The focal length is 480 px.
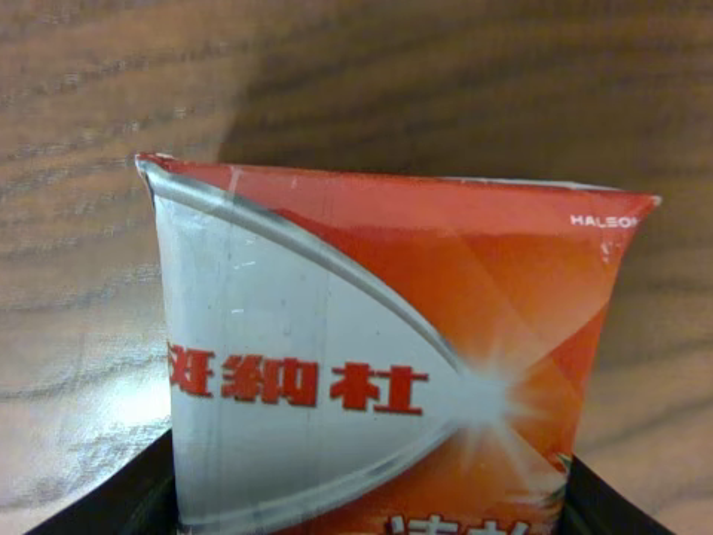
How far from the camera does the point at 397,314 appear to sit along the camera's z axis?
6.3 cm

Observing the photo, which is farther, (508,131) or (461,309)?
(508,131)

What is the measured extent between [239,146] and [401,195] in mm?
46

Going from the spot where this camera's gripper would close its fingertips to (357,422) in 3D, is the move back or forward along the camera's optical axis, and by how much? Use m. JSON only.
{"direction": "back", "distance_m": 0.030}

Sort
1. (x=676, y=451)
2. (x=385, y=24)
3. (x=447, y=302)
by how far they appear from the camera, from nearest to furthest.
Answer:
(x=447, y=302) < (x=385, y=24) < (x=676, y=451)

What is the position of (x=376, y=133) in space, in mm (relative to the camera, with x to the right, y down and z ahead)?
(4, -27, 95)

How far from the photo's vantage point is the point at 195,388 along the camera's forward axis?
64mm

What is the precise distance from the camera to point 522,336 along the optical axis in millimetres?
63

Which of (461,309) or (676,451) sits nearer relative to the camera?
(461,309)

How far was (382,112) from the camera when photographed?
0.309ft

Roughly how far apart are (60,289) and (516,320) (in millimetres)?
89

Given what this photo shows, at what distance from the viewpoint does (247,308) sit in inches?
2.47

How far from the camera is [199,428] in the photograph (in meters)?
0.064

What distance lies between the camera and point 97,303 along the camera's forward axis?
0.100 metres

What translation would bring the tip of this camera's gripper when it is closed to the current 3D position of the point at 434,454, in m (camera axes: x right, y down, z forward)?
(0.010, -0.009, -0.030)

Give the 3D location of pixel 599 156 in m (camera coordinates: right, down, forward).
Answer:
(0.050, -0.023, 0.098)

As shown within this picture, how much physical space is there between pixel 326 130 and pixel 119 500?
70 millimetres

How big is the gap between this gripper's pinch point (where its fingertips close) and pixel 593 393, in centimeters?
5.5

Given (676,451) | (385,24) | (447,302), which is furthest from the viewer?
(676,451)

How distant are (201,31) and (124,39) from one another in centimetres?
1.5

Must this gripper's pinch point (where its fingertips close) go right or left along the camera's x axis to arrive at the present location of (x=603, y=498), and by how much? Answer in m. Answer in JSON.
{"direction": "right", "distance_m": 0.031}

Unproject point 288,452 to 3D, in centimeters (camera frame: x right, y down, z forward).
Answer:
(-0.9, 2.5, 6.5)

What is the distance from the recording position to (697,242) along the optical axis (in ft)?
0.335

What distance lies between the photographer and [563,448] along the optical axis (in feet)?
0.212

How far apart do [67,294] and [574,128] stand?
109 mm

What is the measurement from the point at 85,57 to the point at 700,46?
120 millimetres

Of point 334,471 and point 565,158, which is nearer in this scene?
point 334,471
